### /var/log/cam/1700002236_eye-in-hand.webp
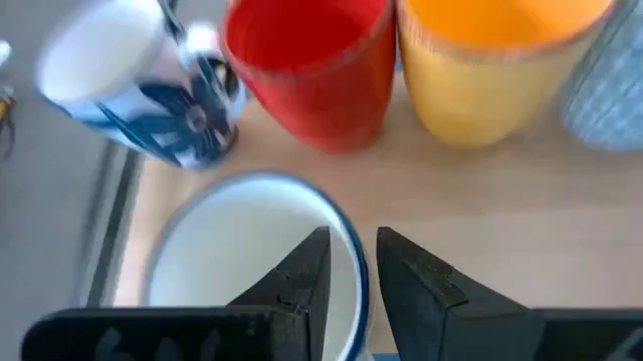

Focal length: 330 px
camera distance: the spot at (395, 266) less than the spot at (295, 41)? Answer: yes
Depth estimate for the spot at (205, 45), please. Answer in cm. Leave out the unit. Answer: 18.0
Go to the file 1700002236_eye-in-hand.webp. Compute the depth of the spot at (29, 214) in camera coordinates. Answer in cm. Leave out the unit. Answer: 187.6
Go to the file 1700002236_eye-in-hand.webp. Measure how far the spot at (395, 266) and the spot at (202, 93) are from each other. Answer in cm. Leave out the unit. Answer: 17.8
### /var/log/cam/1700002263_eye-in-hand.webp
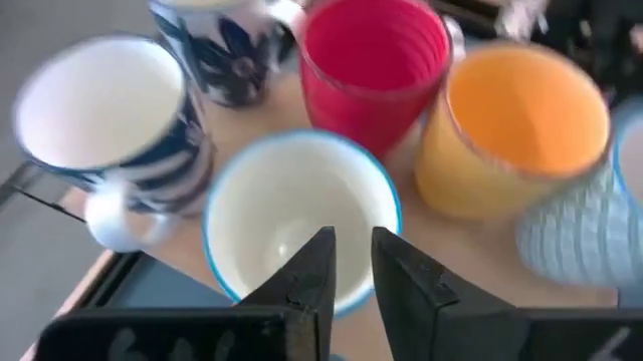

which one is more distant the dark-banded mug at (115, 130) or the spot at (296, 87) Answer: spot at (296, 87)
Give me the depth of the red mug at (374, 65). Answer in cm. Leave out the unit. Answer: 23.8
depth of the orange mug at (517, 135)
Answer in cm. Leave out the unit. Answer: 22.2
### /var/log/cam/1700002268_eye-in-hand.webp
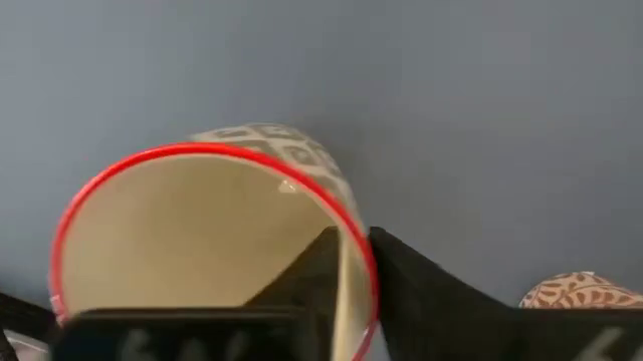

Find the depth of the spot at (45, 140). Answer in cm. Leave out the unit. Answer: 18.3
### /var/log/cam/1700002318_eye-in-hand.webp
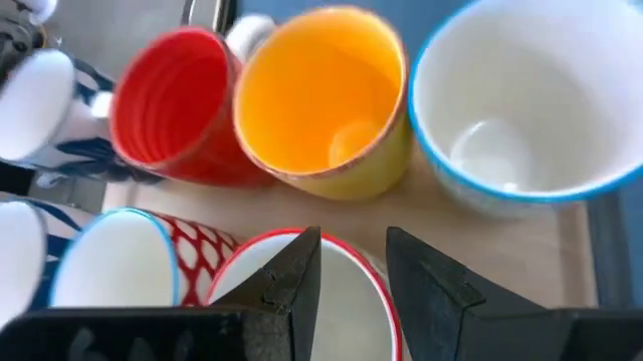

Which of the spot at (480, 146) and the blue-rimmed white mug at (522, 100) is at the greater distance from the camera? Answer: spot at (480, 146)
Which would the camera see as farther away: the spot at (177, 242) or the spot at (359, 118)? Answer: spot at (359, 118)
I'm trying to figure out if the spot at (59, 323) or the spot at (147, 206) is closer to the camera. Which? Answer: spot at (59, 323)
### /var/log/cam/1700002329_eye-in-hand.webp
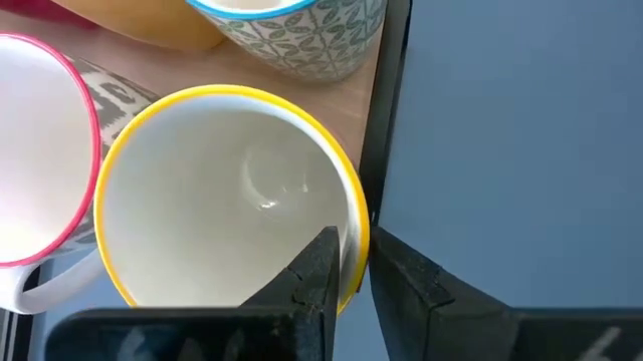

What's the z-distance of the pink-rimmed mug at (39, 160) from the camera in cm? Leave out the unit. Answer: 13.7
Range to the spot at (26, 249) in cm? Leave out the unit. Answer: 12.5
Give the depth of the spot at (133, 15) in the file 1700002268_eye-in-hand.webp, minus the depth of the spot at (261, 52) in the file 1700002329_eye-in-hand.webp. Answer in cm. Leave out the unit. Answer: 2.4
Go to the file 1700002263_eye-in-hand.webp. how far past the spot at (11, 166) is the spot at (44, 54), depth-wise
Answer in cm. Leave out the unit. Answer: 34.9
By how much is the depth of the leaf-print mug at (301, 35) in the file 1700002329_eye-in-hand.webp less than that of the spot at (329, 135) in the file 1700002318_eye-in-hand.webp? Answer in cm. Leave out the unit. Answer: 9.8
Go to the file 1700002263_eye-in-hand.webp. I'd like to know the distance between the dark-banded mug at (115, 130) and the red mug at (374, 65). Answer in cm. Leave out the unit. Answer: 17.2
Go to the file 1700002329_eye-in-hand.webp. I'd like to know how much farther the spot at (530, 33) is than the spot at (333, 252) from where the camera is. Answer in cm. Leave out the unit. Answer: 22.8
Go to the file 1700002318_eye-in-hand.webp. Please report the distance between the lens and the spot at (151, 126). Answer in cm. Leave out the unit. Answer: 20.8
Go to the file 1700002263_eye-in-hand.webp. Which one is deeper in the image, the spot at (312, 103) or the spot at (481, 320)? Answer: spot at (312, 103)
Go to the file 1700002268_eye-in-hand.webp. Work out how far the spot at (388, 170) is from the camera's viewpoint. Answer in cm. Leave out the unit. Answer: 18.5
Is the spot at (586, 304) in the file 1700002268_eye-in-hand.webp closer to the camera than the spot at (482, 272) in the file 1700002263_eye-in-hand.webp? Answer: yes
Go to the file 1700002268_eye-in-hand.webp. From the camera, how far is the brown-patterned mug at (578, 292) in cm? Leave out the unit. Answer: 18.9
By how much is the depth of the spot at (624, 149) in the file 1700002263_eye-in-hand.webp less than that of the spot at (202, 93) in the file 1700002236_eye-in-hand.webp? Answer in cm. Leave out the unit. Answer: 4.4
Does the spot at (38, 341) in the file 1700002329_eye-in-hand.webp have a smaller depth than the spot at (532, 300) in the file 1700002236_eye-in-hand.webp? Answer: no
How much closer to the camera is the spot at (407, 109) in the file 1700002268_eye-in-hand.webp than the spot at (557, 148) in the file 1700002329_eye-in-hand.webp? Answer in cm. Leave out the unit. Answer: 13.3
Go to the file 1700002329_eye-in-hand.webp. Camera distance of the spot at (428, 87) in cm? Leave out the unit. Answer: 33.1
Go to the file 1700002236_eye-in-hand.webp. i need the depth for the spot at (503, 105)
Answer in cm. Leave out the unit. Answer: 15.1
